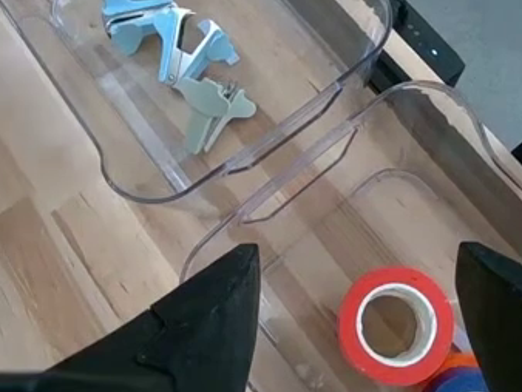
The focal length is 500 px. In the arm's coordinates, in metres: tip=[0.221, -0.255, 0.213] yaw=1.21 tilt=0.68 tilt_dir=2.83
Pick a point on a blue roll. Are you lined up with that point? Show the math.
Blue roll: pixel (457, 385)
Spot straight below the gripper: (349, 309)
Gap right in the image ≈ 0.055 m
Gap up in the image ≈ -0.037 m
Image right, in the arm's axes = (cos(yaw), sin(yaw)) = (cos(1.21), sin(1.21)) = (0.353, 0.936)
Image up, in the arm's axes = (-sin(yaw), cos(yaw)) = (-0.936, 0.353)
Move = gap right × image right + gap up × image up = 0.055 × (0.353, 0.936) + (-0.037) × (-0.936, 0.353) = (0.054, 0.038) m
Goal = tip + move = (0.221, -0.255) + (0.054, 0.038) = (0.275, -0.217) m
Distance to move = √(0.054² + 0.038²) = 0.066 m
Lined up (within 0.02 m)? 0.066 ≥ 0.02, so no
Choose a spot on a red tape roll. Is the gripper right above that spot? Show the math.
Red tape roll: pixel (399, 283)
Spot straight below the gripper: (349, 309)
Gap right in the image ≈ 0.027 m
Gap up in the image ≈ 0.013 m
Image right, in the arm's axes = (cos(yaw), sin(yaw)) = (cos(1.21), sin(1.21)) = (0.353, 0.936)
Image up, in the arm's axes = (-sin(yaw), cos(yaw)) = (-0.936, 0.353)
Move = gap right × image right + gap up × image up = 0.027 × (0.353, 0.936) + 0.013 × (-0.936, 0.353) = (-0.003, 0.030) m
Goal = tip + move = (0.221, -0.255) + (-0.003, 0.030) = (0.218, -0.225) m
Distance to move = √((-0.003)² + 0.030²) = 0.030 m
Lined up (within 0.02 m)? 0.030 ≥ 0.02, so no
